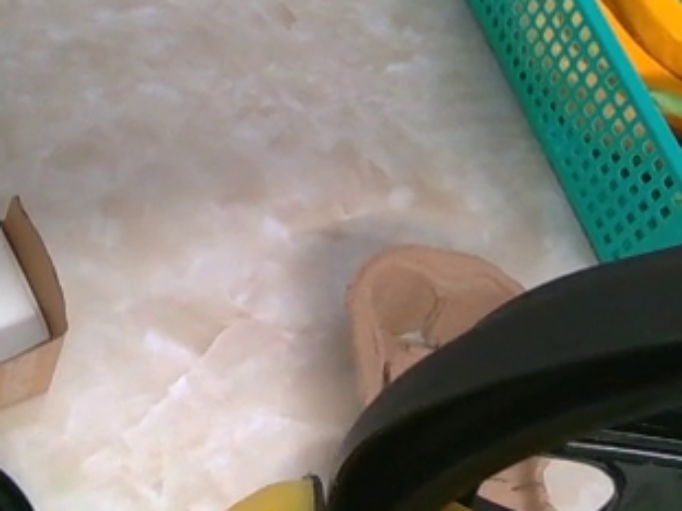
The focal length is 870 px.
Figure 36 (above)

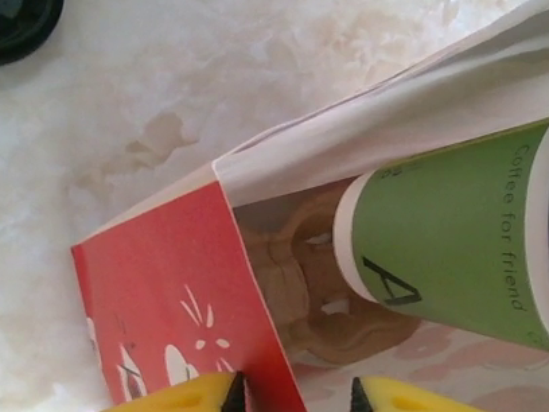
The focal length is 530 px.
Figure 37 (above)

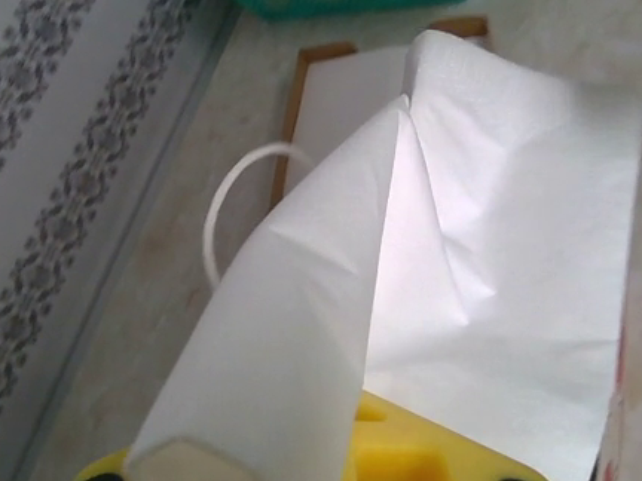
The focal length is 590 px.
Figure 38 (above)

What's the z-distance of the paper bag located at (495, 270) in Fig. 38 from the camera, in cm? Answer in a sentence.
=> The depth is 13.9 centimetres.
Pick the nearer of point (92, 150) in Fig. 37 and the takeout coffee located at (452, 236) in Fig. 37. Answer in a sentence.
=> I'd say the takeout coffee located at (452, 236) in Fig. 37.
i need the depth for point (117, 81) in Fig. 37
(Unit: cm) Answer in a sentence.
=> That's 32.8 centimetres.
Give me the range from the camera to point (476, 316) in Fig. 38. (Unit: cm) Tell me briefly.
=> 12.9 centimetres, roughly.
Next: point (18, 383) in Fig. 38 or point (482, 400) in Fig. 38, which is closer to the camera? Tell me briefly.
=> Point (482, 400) in Fig. 38, by the look of it.
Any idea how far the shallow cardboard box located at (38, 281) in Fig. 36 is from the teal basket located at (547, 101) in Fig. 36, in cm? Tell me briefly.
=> Around 32.3 centimetres, point to point.
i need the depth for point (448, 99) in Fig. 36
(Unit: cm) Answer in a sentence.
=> It's about 52.6 centimetres away.
